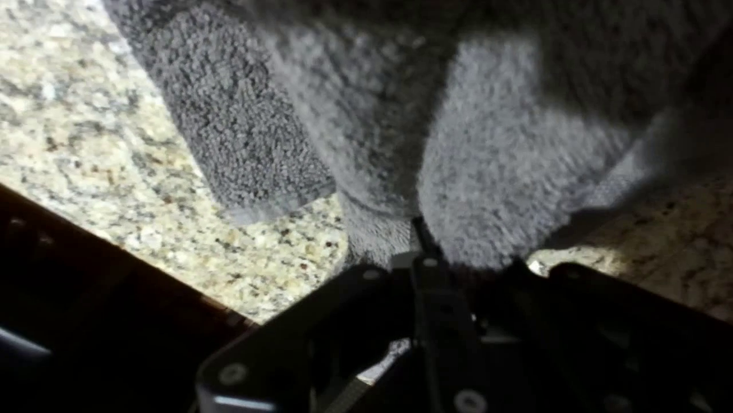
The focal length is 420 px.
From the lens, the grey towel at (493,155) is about 11.6 centimeters away.
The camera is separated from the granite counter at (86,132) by 19.8 centimeters.
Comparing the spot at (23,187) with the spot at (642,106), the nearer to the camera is the spot at (642,106).
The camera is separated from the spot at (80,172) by 20.8 centimeters.
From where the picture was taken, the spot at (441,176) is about 12.9 centimeters away.
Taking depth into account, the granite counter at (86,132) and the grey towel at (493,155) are 18.8 centimeters apart.
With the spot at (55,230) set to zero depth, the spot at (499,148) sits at -113.0 centimeters.
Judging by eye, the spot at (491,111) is 11.1 centimeters from the camera.
